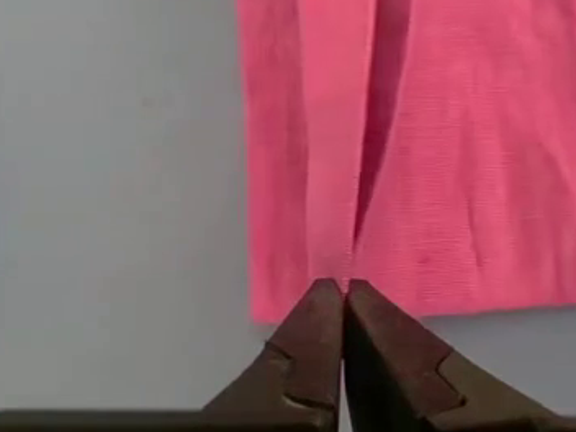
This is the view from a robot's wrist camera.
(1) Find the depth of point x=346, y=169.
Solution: 16.5 centimeters.
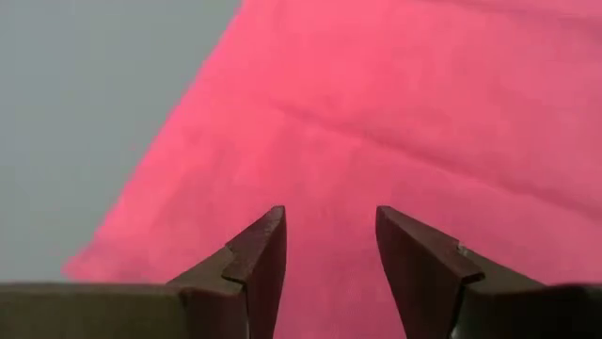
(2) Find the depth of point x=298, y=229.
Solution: 14.2 centimeters.
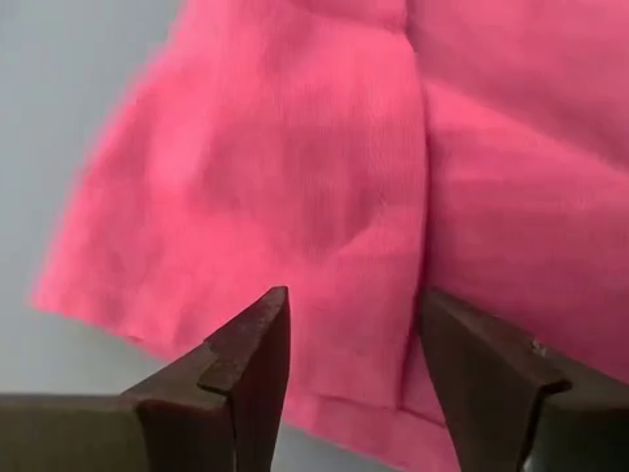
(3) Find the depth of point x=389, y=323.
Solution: 11.3 centimeters.
